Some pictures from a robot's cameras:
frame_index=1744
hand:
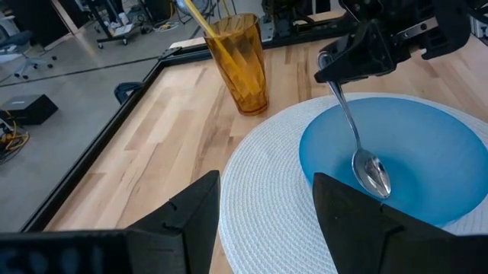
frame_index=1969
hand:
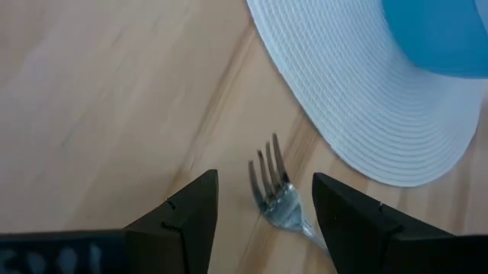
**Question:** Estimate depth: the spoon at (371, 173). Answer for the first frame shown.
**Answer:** 299 mm

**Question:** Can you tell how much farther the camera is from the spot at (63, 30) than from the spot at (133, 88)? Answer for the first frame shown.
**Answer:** 3717 mm

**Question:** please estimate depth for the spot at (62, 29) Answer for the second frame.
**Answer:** 106 mm

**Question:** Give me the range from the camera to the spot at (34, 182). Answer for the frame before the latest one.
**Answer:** 1937 mm

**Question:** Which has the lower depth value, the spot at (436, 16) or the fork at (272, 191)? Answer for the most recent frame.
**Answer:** the fork at (272, 191)

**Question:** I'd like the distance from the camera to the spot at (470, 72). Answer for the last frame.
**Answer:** 188 mm

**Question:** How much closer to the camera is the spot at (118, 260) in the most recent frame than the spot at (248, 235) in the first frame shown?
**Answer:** 265 mm

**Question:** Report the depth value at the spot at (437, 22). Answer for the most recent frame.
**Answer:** 181 mm

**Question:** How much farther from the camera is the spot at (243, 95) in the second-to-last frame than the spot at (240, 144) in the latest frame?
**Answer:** 301 mm

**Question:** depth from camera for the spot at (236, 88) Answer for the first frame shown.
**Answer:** 437 mm

